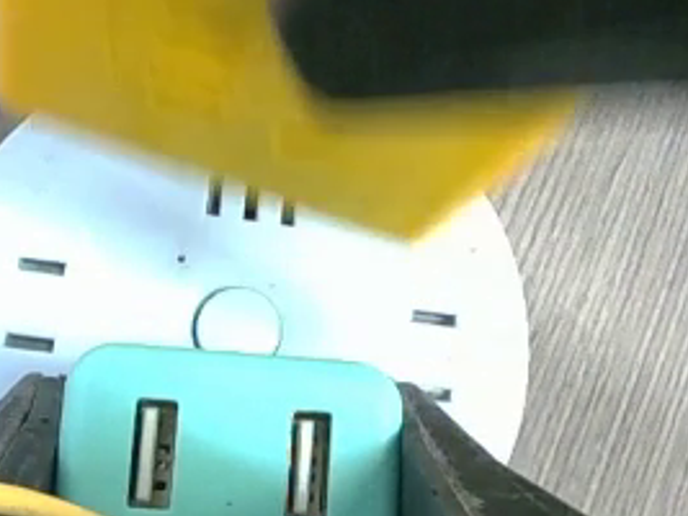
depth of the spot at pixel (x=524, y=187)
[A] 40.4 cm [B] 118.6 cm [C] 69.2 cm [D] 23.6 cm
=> [D]
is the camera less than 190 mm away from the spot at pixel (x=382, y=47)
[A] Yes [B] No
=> [A]
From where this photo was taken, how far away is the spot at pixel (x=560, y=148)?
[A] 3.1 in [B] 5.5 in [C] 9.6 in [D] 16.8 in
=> [C]
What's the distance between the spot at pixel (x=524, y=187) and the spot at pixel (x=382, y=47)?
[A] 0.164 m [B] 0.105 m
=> [A]
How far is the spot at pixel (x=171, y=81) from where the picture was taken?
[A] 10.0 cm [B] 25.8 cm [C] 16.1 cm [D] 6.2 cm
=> [A]
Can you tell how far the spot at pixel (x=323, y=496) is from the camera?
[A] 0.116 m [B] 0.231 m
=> [A]
